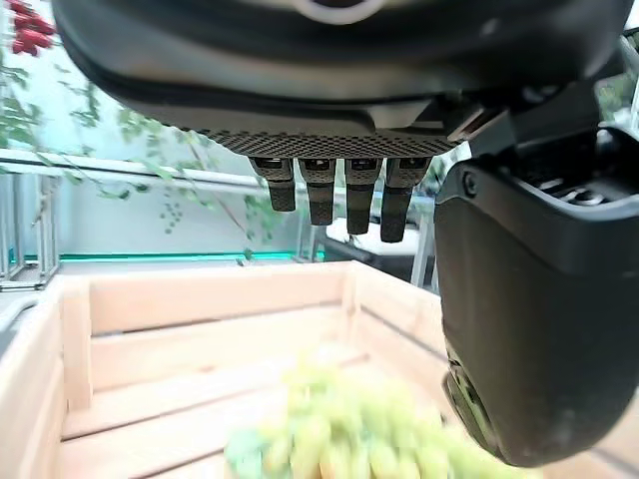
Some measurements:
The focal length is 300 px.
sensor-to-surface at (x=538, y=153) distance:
5.9 centimeters
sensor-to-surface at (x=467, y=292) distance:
8.1 centimeters
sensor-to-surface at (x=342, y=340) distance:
43.8 centimeters
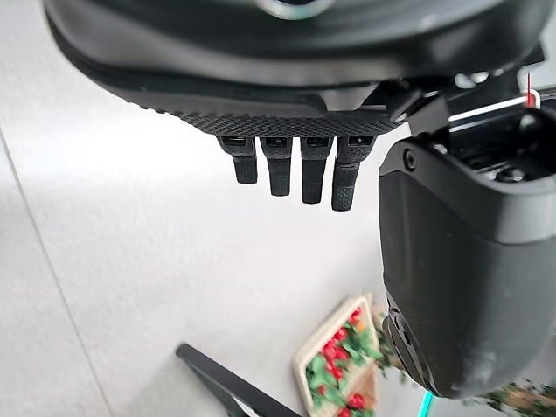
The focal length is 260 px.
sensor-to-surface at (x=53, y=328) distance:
45.8 centimeters
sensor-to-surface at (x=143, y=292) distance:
56.0 centimeters
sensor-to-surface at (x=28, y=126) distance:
43.8 centimeters
